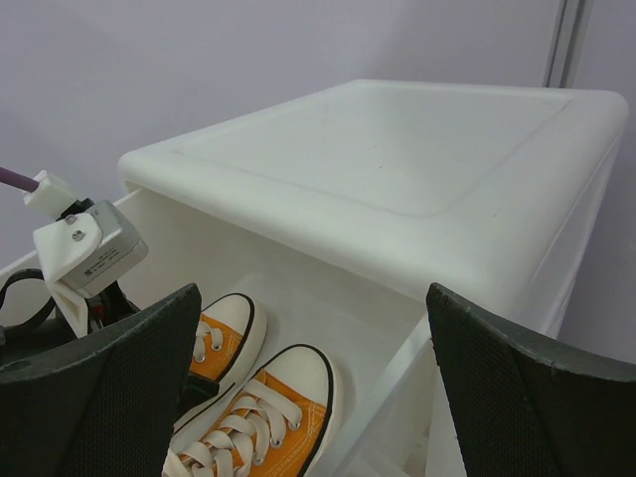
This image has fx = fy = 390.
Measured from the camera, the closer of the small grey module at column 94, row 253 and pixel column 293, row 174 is the small grey module at column 94, row 253.
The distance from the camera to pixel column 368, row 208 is 22.0 cm.
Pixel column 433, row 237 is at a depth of 18.8 cm.
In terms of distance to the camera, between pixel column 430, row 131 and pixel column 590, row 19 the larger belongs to pixel column 590, row 19.
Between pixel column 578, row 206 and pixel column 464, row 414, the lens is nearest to pixel column 464, row 414.
